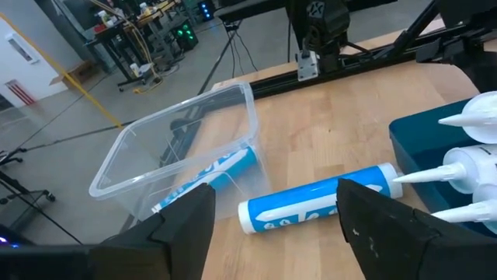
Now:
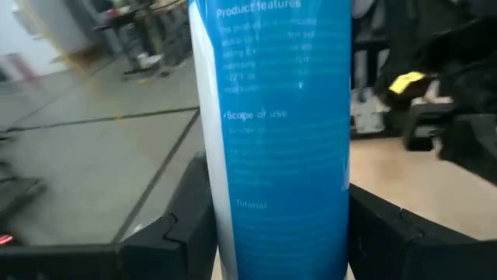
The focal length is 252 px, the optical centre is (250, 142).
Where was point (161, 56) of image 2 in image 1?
[151, 64]
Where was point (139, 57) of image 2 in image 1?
[131, 67]
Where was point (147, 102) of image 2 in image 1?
[142, 108]
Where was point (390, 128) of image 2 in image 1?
[325, 72]
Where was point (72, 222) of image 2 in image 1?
[80, 224]
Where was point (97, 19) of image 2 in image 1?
[86, 36]
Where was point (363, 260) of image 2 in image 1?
on the gripper
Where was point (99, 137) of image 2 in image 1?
[99, 146]
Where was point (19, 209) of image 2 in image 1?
[31, 219]
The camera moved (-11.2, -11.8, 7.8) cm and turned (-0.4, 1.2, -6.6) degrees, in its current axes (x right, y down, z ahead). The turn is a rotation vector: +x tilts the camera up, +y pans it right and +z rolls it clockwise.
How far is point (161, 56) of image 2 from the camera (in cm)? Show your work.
Match in image 1: (151, 64)
Lens distortion: small
Corrected for the turn = (151, 64) rotated by (0.4, -1.2, 6.6) degrees = (154, 50)
Disparity in x = 154 - 161 = -7 px, too small to triangulate
Estimated depth ≈ 378.6 cm
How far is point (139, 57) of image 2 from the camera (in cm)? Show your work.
Match in image 1: (131, 67)
Lens distortion: small
Corrected for the turn = (131, 67) rotated by (0.4, -1.2, 6.6) degrees = (134, 51)
Disparity in y = 51 - 57 = -6 px, too small to triangulate
Estimated depth ≈ 374.6 cm
